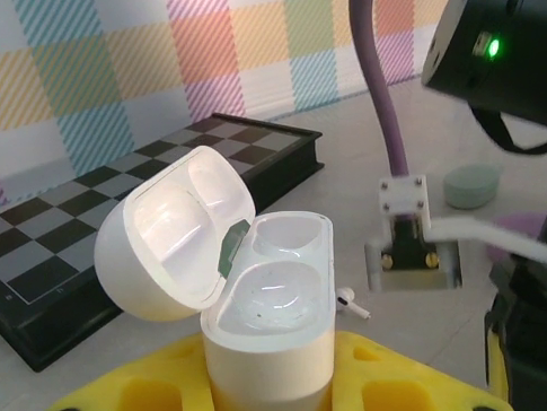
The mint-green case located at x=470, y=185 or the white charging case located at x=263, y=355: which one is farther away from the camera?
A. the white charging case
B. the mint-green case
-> B. the mint-green case
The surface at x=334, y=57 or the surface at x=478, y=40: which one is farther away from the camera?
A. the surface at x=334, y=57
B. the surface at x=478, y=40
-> A. the surface at x=334, y=57
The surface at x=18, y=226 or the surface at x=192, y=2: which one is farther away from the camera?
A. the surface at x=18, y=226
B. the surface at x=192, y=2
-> B. the surface at x=192, y=2
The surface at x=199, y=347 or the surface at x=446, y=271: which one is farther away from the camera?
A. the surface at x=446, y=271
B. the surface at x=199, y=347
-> A. the surface at x=446, y=271
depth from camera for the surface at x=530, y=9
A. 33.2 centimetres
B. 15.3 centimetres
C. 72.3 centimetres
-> B. 15.3 centimetres
